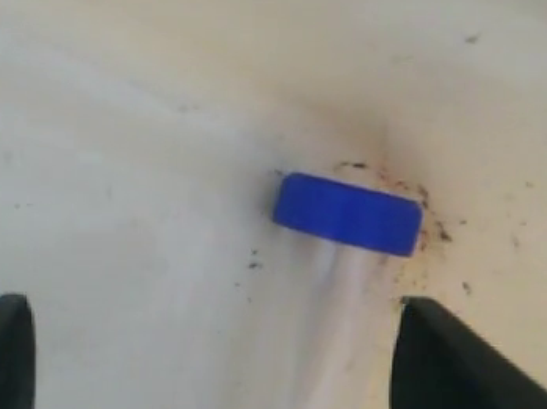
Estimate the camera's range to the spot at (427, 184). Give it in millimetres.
~216 mm
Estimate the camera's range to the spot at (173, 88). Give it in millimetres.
~176 mm
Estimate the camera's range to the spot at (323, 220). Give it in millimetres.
~172 mm
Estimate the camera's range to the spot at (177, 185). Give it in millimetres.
~179 mm
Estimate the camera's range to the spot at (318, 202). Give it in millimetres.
~173 mm
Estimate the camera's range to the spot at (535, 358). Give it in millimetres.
~235 mm
